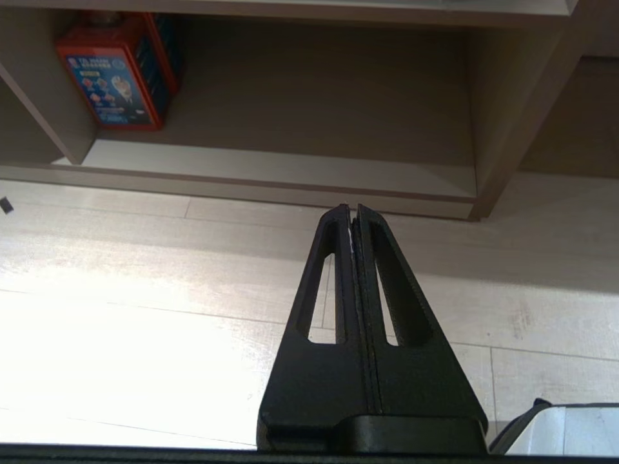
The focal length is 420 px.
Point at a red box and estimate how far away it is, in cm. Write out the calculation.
Location: (108, 53)
Edges: (80, 91), (159, 60)
Apparent size = sqrt((159 - 80)^2 + (91 - 60)^2) = 85 px
Real size: about 16.0 cm
Distance = focal length * real size / apparent size = 420 * 16.0 / 85 = 79.1 cm
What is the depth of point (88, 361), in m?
0.712
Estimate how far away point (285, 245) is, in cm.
81.7
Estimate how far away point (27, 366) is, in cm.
71.0
